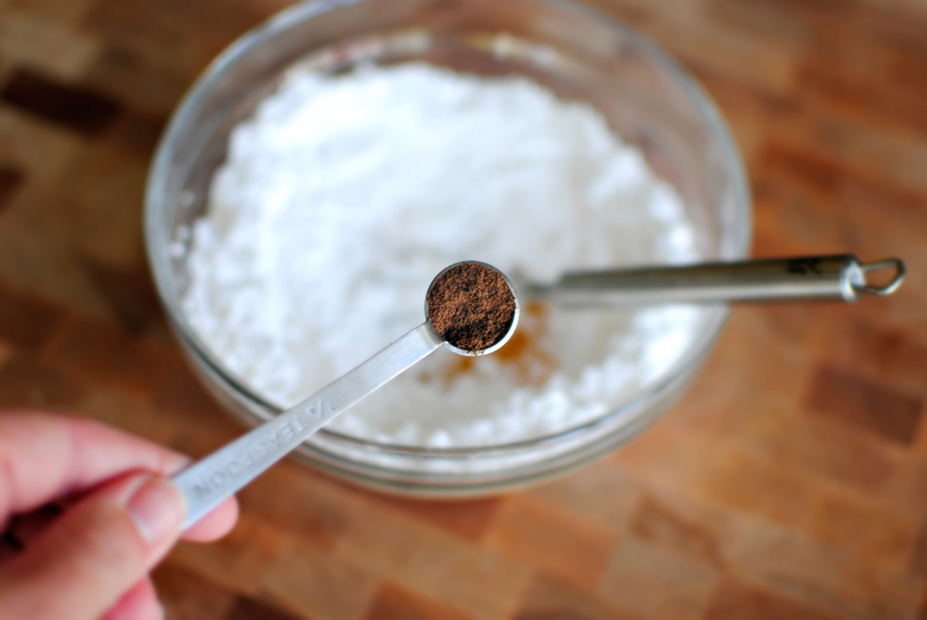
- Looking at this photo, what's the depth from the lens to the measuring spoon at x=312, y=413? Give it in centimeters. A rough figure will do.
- 20 centimeters.
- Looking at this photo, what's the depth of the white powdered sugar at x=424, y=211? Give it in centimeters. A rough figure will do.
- 31 centimeters.
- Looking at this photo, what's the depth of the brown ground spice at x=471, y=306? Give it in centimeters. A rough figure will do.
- 21 centimeters.
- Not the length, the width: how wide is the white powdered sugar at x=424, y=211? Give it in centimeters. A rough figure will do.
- 14 centimeters.
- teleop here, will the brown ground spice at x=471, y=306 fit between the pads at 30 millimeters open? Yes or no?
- Yes.
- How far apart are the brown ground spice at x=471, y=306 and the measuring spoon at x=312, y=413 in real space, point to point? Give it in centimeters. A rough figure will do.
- 4 centimeters.
